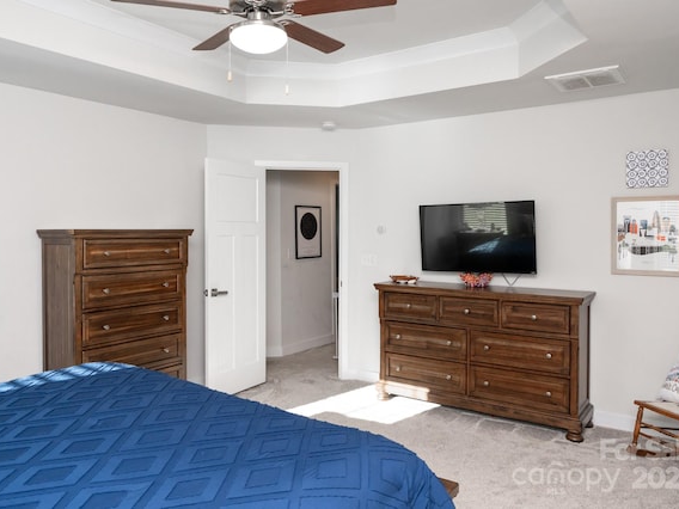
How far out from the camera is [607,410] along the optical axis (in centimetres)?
400

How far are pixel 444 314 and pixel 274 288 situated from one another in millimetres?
2535

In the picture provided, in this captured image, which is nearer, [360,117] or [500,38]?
[500,38]

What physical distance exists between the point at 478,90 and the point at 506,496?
2.68m

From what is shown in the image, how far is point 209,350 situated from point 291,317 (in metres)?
1.88

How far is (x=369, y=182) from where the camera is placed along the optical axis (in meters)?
5.14

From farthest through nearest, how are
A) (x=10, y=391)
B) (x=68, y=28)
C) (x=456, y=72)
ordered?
(x=456, y=72), (x=68, y=28), (x=10, y=391)

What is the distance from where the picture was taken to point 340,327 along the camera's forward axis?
5281mm

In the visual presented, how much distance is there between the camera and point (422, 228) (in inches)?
186

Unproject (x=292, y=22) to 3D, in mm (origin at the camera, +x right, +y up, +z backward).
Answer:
(-206, 1013, -2292)

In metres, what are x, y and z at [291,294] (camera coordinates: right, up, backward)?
(-0.59, -0.48, -6.36)

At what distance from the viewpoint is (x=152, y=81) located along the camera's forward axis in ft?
11.7

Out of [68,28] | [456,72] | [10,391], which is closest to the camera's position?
[10,391]

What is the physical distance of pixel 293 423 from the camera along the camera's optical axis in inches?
75.5

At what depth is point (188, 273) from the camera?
479cm

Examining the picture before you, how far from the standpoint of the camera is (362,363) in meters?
5.23

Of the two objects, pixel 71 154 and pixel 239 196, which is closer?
pixel 71 154

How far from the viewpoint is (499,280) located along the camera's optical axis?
4.46 meters

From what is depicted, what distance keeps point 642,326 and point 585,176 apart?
120 centimetres

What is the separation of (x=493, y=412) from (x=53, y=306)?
10.7 feet

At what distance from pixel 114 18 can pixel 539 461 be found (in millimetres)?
3833

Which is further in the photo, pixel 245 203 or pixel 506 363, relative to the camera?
pixel 245 203

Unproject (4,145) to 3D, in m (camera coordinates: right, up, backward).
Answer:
(-2.24, 0.73, -3.51)
